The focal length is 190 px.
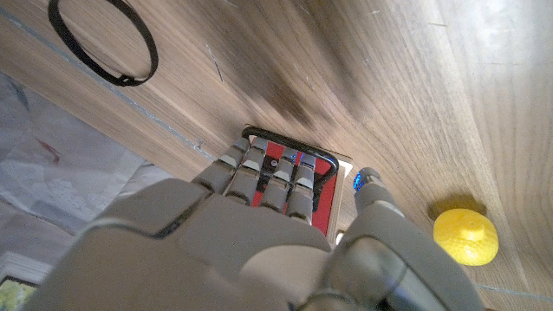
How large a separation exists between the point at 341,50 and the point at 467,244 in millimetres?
244

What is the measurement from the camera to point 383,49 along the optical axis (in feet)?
0.452

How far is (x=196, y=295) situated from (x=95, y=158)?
23.15 inches

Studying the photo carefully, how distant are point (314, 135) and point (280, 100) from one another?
2.20 inches

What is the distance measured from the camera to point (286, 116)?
0.221 m

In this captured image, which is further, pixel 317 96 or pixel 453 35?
pixel 317 96

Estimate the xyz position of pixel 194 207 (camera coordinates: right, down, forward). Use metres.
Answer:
(-0.030, 0.018, 0.070)

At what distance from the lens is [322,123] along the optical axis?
0.210m

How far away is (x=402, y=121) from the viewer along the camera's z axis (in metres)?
0.175

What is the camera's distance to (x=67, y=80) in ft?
1.112

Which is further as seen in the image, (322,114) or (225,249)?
(322,114)

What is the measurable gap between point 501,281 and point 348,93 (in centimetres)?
48.9

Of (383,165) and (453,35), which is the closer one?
(453,35)

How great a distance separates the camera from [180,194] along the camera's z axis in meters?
0.072

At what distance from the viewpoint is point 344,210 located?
35.0cm

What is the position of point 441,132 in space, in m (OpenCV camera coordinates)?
(0.148, -0.018, 0.170)

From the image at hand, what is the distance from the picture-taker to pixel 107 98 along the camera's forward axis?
1.105 feet
